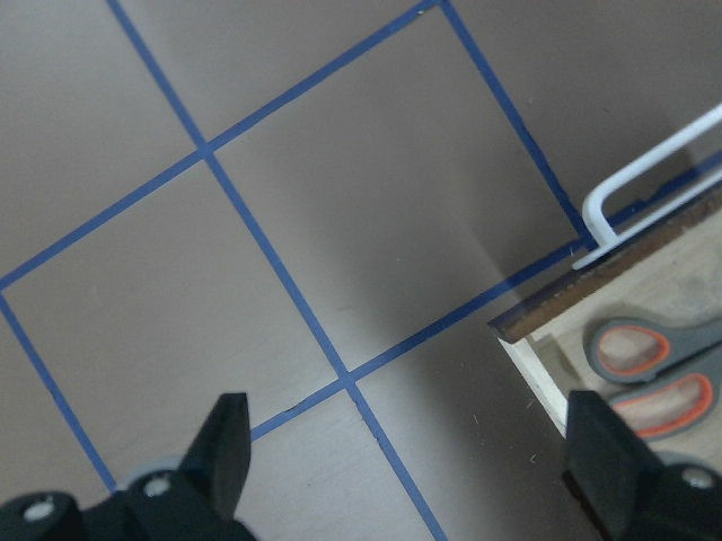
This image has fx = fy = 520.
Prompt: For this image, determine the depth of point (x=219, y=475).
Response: About 108 mm

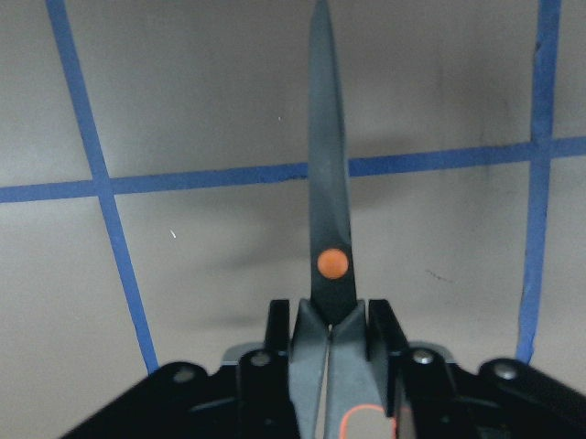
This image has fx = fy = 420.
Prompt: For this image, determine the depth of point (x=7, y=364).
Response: About 287 mm

